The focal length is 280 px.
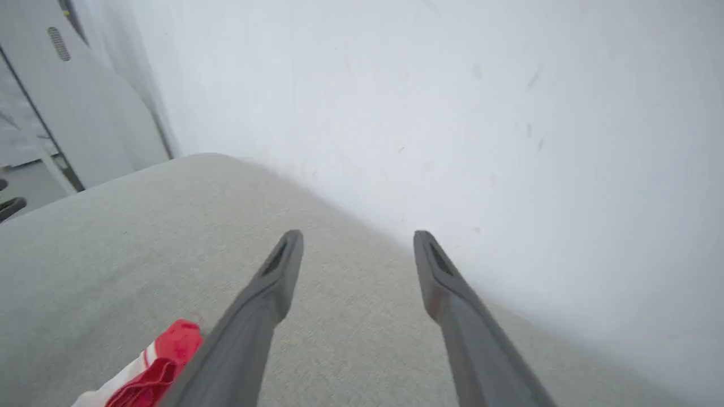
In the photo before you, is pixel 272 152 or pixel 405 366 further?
pixel 272 152

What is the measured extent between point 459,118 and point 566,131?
0.119 meters

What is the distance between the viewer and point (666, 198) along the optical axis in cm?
27.0

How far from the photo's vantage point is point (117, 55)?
0.930 meters

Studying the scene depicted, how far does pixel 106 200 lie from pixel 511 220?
2.051 ft

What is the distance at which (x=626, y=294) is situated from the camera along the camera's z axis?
335 millimetres

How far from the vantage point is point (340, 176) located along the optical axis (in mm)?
553

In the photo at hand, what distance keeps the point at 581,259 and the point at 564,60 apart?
0.803 feet

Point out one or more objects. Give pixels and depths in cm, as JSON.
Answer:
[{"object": "shirt", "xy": [164, 356], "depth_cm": 24.1}]

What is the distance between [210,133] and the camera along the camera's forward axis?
2.613 ft

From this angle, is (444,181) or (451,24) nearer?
(451,24)

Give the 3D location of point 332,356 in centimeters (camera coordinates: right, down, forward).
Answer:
(-2.9, 15.9, 28.3)

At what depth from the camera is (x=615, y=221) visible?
309mm

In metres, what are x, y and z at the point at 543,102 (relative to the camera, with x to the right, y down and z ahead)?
(0.197, -0.107, 0.296)

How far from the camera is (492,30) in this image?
29.4cm

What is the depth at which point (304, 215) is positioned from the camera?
1.568 feet

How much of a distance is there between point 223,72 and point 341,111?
343 millimetres
